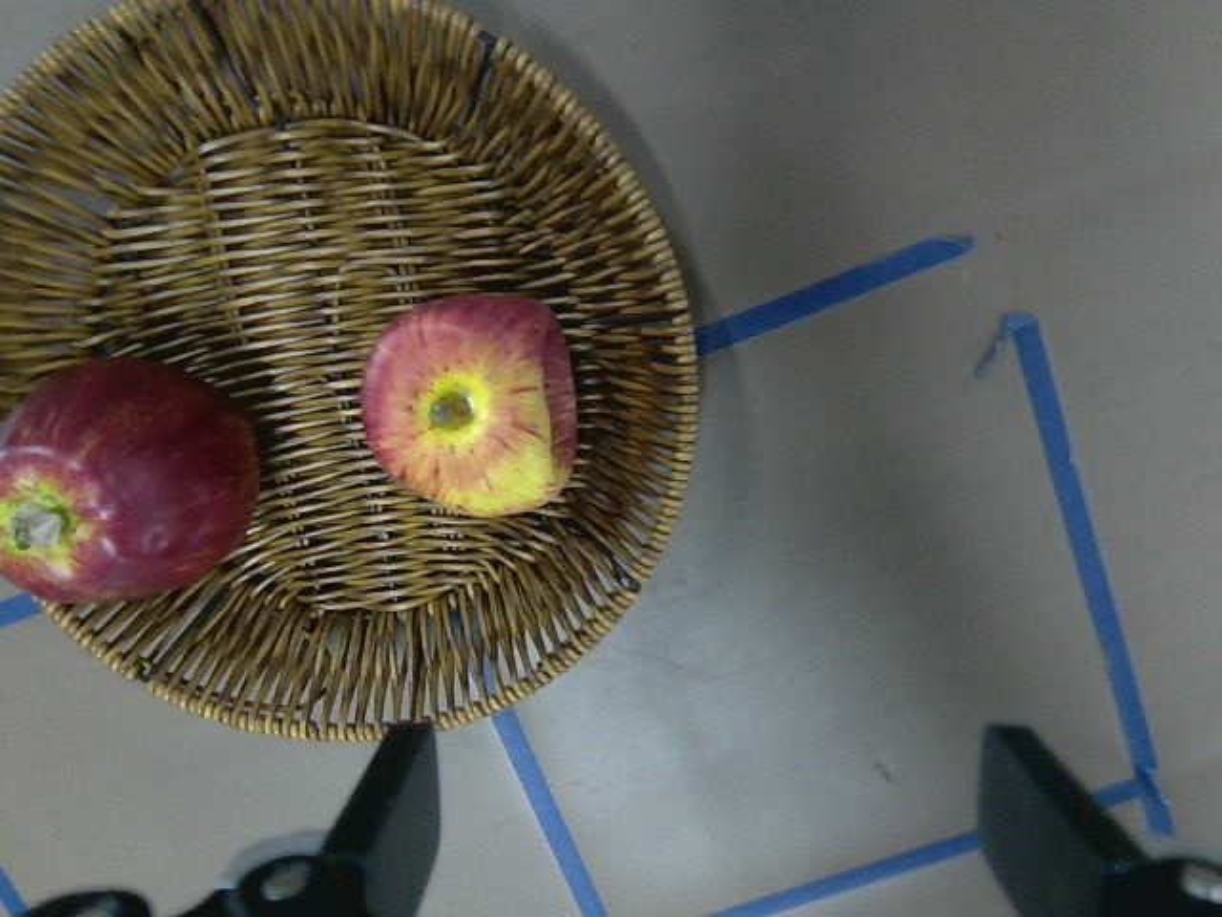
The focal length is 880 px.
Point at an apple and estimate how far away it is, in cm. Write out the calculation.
Position in the image: (468, 400)
Edge pixels: (456, 295), (481, 517)
Apparent span = sqrt((481 - 456)^2 + (517 - 295)^2) = 223 px
True span: about 6.8 cm
Distance from the camera = focal length * true span / apparent span = 880 * 6.8 / 223 = 26.8 cm
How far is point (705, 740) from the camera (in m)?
0.363
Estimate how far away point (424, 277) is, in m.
0.314
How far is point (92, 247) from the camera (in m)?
0.306
